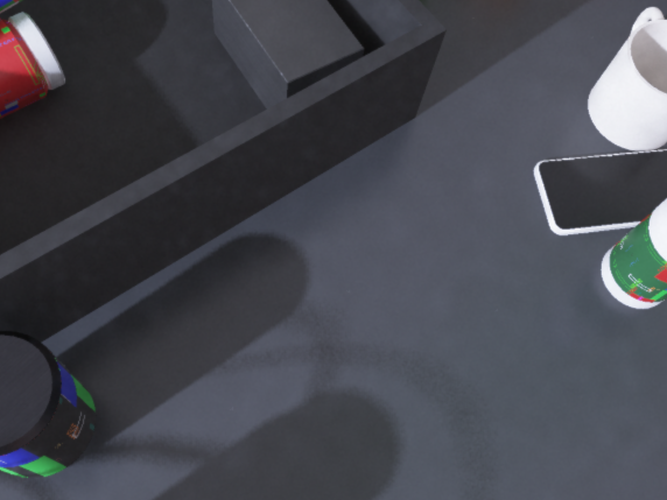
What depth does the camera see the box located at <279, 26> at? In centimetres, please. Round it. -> 58 cm
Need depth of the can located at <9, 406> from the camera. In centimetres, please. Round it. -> 42 cm
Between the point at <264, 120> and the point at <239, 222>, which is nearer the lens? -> The point at <264, 120>
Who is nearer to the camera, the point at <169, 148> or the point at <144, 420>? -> The point at <144, 420>
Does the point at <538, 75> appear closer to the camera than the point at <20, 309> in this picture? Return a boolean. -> False
